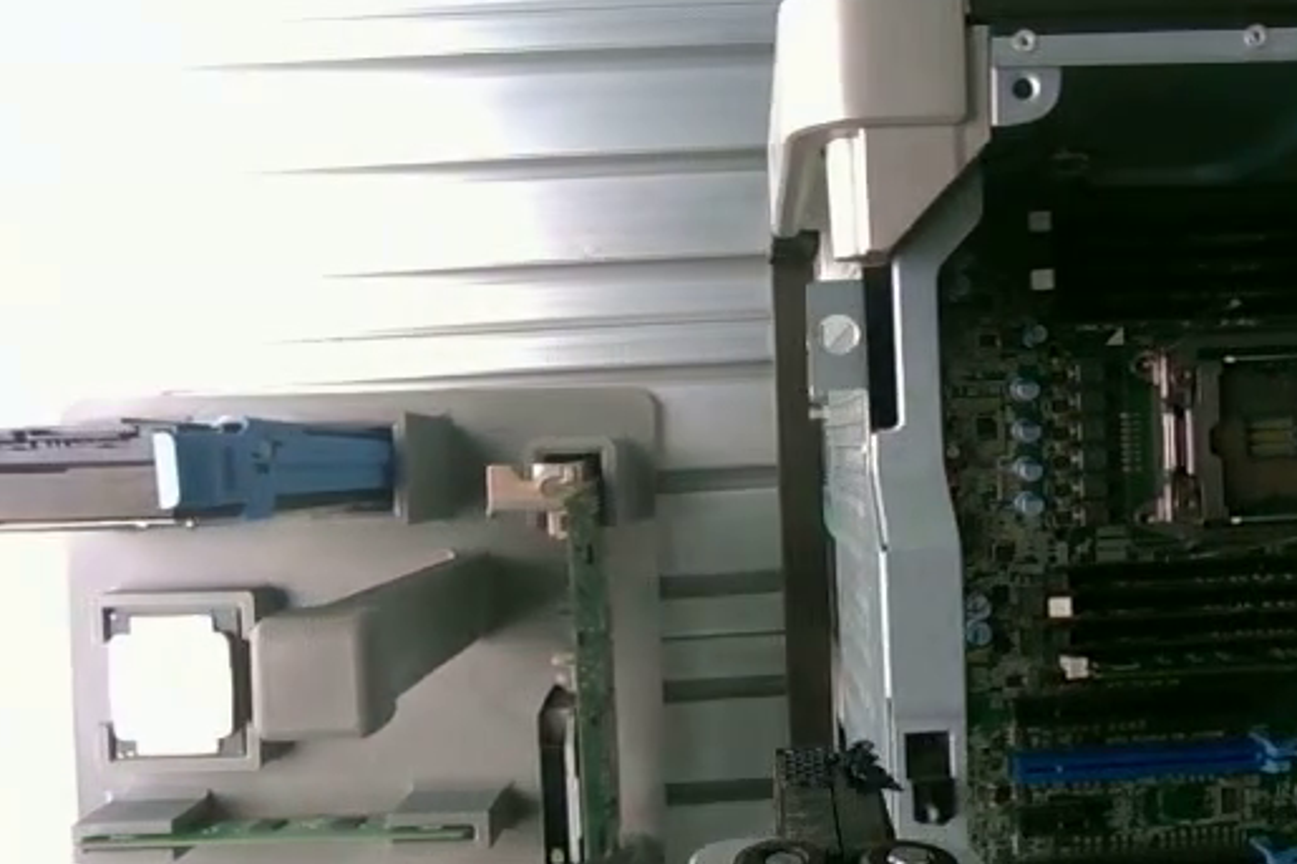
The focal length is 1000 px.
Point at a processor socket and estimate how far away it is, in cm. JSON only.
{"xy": [1270, 416], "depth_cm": 36.0}
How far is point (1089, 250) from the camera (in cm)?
35.4
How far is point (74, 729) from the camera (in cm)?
36.6
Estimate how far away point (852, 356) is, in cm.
22.2
